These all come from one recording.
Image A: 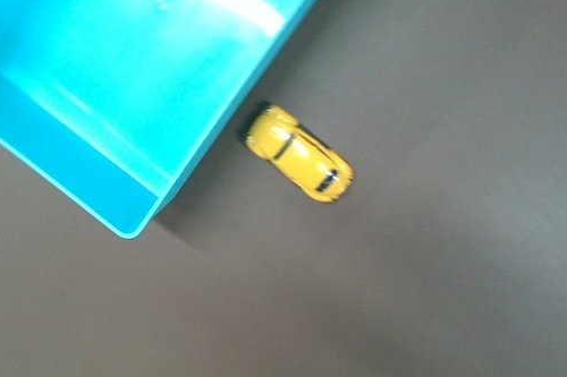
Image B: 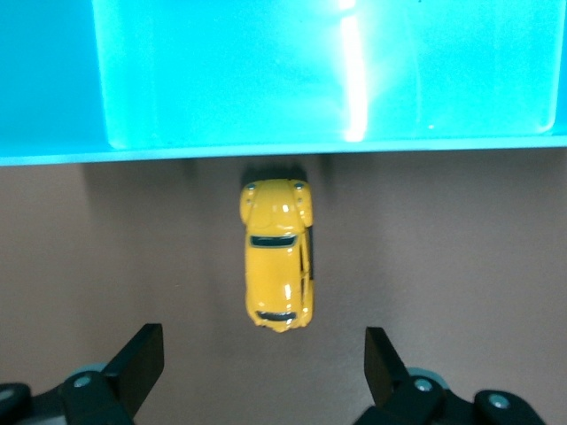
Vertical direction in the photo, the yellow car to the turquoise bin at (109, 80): up.
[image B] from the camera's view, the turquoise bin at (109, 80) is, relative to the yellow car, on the left.
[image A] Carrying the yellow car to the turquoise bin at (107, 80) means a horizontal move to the left in the frame.
